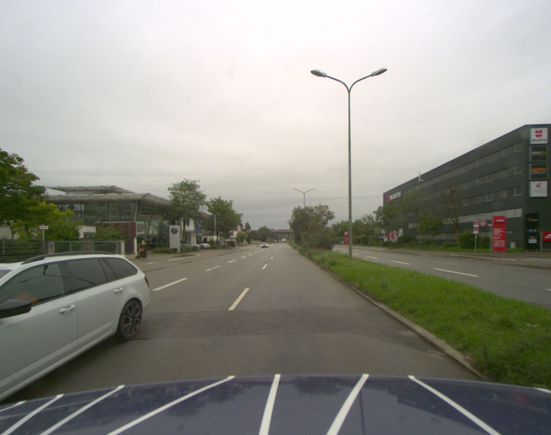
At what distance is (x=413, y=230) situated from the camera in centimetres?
4523

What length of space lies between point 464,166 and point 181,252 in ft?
128

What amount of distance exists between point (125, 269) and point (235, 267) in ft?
39.8

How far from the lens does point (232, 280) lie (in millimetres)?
11076

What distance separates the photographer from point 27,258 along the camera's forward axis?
13762 mm

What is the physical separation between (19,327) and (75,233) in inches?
1003

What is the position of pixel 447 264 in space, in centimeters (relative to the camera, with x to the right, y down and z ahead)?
(1022, 283, 1518)

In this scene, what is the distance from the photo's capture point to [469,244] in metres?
28.4

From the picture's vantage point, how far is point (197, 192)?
1549 inches

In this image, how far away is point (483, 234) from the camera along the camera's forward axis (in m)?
28.0

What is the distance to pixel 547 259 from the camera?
1551cm

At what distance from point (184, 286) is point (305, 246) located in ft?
58.1

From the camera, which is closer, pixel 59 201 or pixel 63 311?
pixel 63 311

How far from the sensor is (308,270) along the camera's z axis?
12.9 metres

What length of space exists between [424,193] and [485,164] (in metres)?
13.5

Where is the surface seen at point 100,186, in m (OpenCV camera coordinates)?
(-28.05, -4.84, 42.90)

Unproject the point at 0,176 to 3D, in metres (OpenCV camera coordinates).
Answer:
(-11.47, -1.67, 11.22)

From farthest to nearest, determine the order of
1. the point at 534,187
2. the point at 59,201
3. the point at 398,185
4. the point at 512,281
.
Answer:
the point at 398,185
the point at 59,201
the point at 534,187
the point at 512,281

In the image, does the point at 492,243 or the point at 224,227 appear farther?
the point at 224,227

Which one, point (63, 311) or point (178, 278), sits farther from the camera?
point (178, 278)

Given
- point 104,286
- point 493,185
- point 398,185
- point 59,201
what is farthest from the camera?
point 398,185

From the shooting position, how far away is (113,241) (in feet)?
72.5

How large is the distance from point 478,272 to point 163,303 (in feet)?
43.3
